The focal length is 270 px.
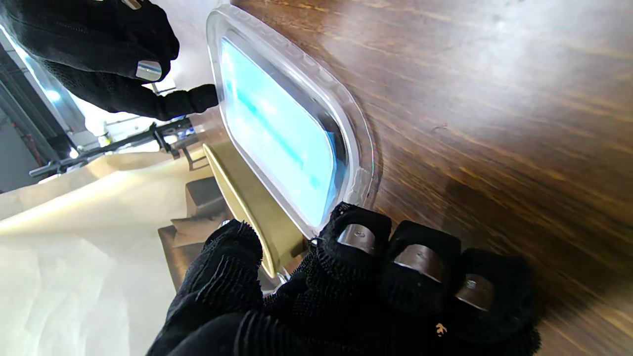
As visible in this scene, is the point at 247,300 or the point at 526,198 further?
the point at 247,300

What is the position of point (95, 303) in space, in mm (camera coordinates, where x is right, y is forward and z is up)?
(-483, 602, -257)

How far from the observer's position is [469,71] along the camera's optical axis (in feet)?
0.228

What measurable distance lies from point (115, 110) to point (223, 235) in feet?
0.588

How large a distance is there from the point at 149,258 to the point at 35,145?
4643 millimetres

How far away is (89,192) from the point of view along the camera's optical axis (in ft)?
2.814

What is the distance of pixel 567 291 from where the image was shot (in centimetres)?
7.1

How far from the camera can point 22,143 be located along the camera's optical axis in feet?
11.929

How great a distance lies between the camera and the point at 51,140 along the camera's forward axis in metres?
3.761

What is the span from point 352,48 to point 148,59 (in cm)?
15.3

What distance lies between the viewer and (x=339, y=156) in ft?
0.513

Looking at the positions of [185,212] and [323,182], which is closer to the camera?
[323,182]

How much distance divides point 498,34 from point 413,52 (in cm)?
2.5

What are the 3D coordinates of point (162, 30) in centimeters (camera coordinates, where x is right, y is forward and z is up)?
(-11.1, 20.2, 11.9)

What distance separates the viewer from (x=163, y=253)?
2.287 ft

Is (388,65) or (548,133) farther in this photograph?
(388,65)

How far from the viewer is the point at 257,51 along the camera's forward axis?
19.0 cm

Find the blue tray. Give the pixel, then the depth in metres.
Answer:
(277, 129), 0.202 metres
